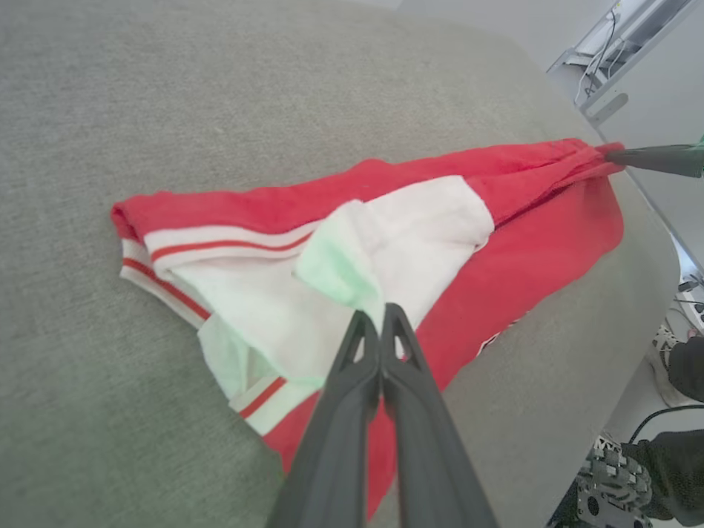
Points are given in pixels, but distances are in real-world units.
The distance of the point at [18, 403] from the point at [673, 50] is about 170.4 cm.
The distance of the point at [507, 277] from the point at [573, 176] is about 16.7 cm.
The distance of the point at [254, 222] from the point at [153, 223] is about 3.8 cm.
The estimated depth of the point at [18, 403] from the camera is 13.2 cm.
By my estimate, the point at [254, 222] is 16.2 cm from the camera.
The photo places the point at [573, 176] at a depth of 32.4 cm.
